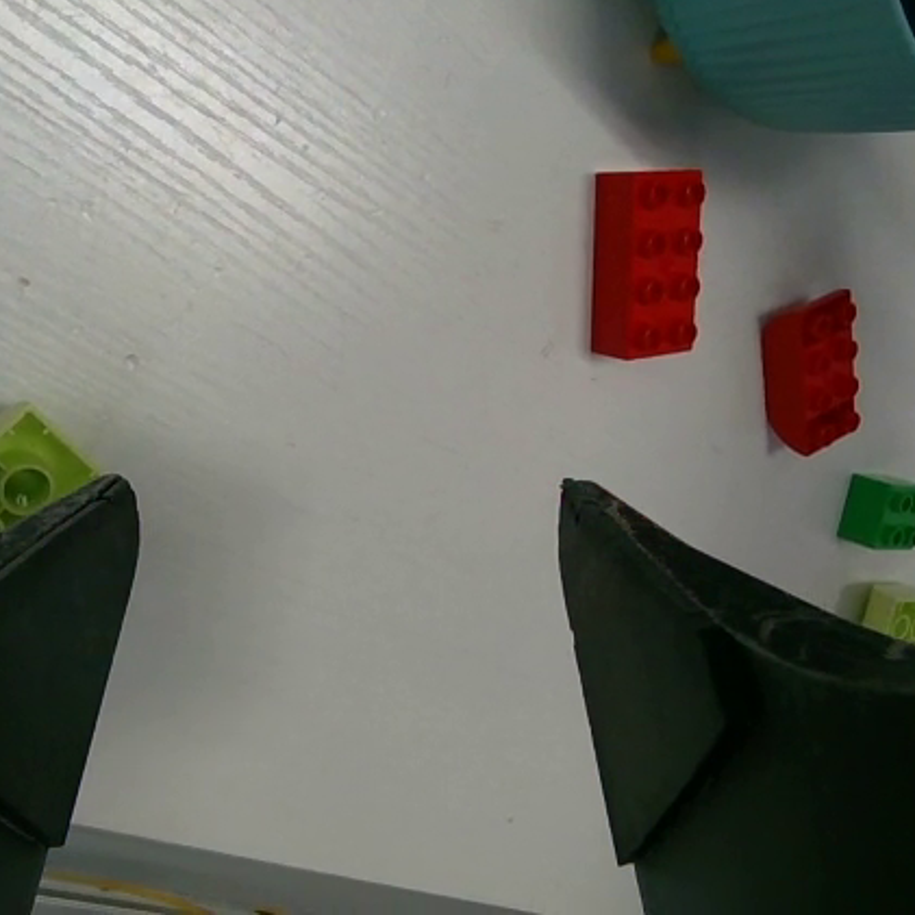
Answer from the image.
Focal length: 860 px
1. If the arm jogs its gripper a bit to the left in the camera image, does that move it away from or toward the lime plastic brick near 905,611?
Away from.
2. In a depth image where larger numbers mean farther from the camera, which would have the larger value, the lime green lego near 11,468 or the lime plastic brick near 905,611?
The lime plastic brick.
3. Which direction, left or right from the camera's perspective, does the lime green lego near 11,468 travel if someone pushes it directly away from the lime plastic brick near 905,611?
Left.
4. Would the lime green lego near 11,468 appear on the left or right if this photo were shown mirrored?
Right.
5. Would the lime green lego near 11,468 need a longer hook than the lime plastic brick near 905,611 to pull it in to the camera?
No.
